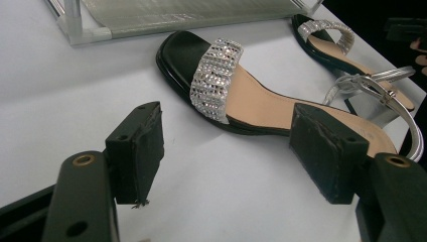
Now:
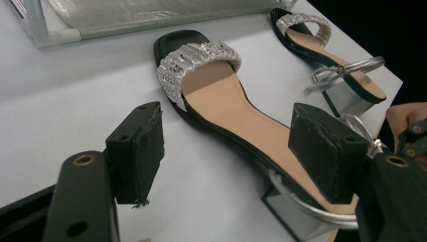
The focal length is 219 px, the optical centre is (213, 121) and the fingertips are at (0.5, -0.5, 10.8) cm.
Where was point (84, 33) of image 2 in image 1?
[114, 32]
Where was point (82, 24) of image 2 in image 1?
[113, 23]
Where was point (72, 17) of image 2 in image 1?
[103, 16]
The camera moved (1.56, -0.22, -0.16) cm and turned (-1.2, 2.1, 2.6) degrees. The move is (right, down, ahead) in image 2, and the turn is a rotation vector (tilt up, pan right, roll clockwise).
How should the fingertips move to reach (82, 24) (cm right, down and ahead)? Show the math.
Same point in image 1: (113, 23)
Lens distortion: small, but there's too little parallax to triangulate reliably
Depth by eye ≈ 20.9 cm
Right of the camera ≈ -12.7 cm
Down from the camera ≈ -9.3 cm
Offset = (right, down, depth) − fingertips = (-12.7, -9.3, 20.9) − (0.5, -0.5, 10.8) = (-13.2, -8.8, 10.1) cm
Between the fingers? no
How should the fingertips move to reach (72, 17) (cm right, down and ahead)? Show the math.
Same point in image 1: (103, 16)
Lens distortion: small
Without the rotation = (103, 16) rotated by (1.2, -2.1, -2.6) degrees = (87, 14)
Parallax in x = 87 − 72 = 15 px
Pixels from centre = 87 − 213 = -126 px
Depth = (focal length × move right − pixels from centre × move ahead) / parallax = (219 × 1.56 − (-126) × (-0.16)) / 15 = (341.64 − 20.16) / 15 = 321.48 / 15 = 21.4 cm
Right of the camera ≈ -14.0 cm
Down from the camera ≈ -10.3 cm
Offset = (right, down, depth) − fingertips = (-14.0, -10.3, 21.4) − (0.5, -0.5, 10.8) = (-14.5, -9.8, 10.6) cm
Between the fingers? no
